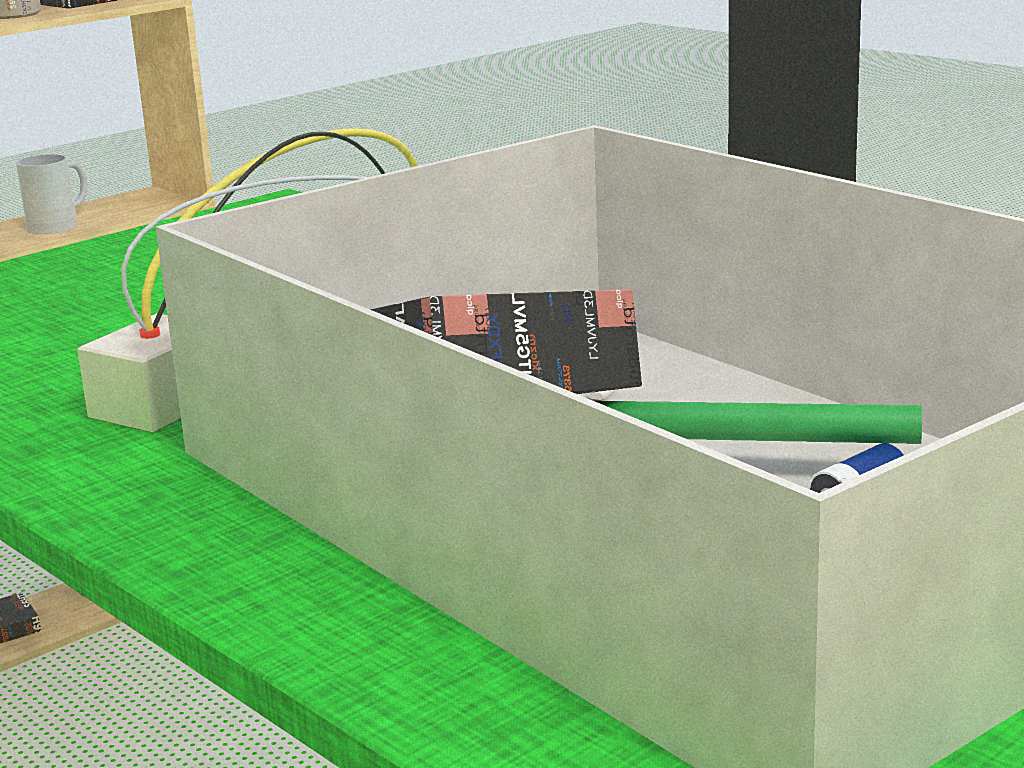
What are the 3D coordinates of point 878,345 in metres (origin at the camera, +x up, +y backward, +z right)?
(0.027, -1.154, 0.260)

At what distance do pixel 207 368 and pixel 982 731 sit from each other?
567 millimetres

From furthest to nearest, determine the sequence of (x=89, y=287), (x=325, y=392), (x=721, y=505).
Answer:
(x=89, y=287) → (x=325, y=392) → (x=721, y=505)

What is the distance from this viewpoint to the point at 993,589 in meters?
0.78

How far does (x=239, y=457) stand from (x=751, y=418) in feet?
1.14

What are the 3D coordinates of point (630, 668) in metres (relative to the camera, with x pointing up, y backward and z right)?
(-0.142, -0.812, 0.059)

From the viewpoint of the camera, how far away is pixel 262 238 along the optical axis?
3.827ft

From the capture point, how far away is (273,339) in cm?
102.3

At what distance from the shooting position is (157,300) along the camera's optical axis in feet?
4.96

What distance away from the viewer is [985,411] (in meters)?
1.09

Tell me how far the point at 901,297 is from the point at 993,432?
0.40m

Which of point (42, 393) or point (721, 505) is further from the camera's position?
point (42, 393)

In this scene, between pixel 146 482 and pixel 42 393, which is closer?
pixel 146 482

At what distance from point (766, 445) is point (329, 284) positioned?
1.128 ft

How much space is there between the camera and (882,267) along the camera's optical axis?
1132mm

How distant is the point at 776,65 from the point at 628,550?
2677mm

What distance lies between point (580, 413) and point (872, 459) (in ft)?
1.02

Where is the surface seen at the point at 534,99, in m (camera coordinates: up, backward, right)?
(1.015, -5.801, 0.080)

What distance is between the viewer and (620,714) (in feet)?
2.72

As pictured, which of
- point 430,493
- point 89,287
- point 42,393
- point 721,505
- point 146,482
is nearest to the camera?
point 721,505

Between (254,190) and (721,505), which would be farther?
(254,190)

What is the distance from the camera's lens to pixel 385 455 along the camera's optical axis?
0.95 metres

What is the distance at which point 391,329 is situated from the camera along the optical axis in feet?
2.98
